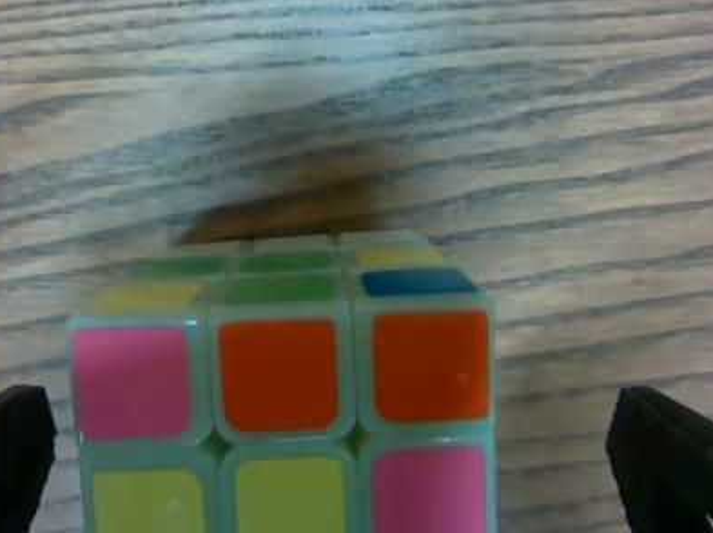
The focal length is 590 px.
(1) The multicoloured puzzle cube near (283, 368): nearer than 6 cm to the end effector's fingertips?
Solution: Yes.
